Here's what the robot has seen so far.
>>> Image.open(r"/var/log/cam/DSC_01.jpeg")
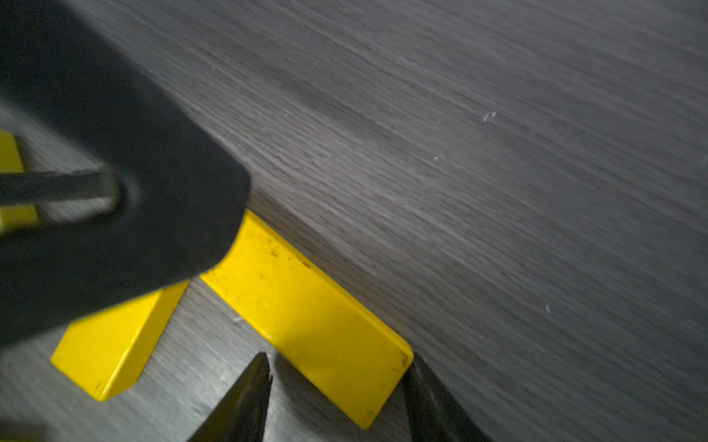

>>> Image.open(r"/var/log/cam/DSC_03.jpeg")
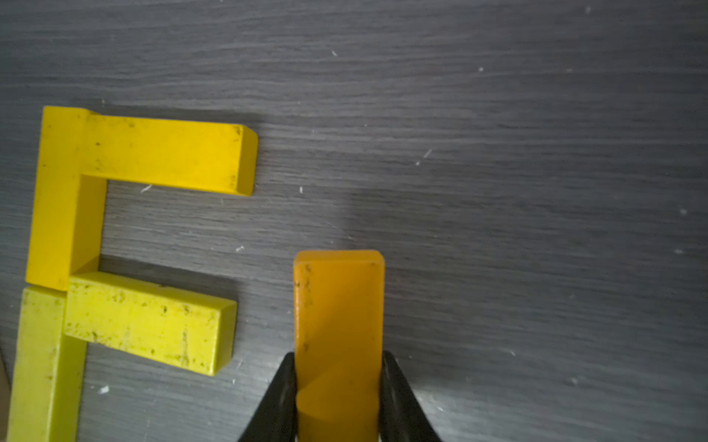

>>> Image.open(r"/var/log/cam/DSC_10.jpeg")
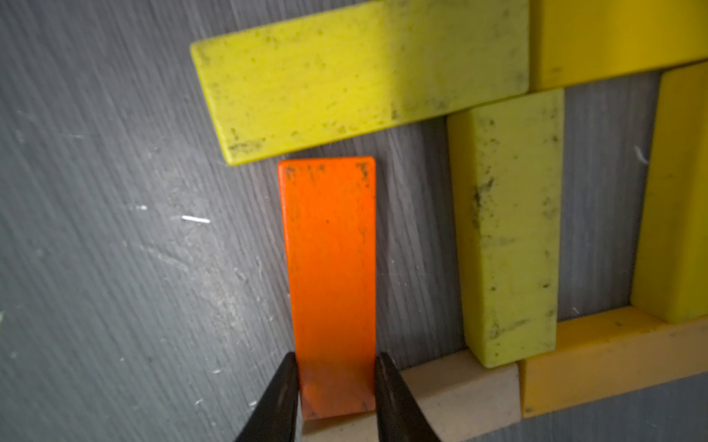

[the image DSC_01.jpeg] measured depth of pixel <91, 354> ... 10 centimeters
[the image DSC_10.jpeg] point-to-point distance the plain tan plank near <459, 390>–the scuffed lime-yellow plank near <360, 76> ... 11 centimeters
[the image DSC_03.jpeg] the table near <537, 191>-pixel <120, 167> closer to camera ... the table near <537, 191>
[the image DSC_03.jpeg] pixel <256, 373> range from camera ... 12 centimeters
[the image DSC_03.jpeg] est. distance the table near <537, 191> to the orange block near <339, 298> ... 9 centimeters
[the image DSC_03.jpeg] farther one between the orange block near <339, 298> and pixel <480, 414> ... pixel <480, 414>
